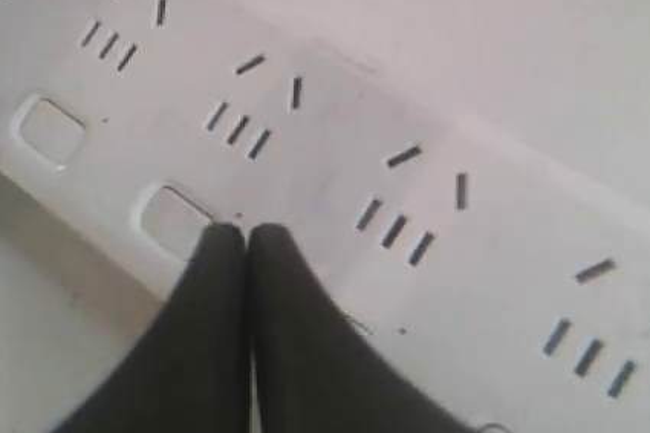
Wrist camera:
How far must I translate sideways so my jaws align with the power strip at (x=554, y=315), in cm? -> That's 5.8 cm right.
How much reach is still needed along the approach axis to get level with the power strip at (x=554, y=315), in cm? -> 1.1 cm more.
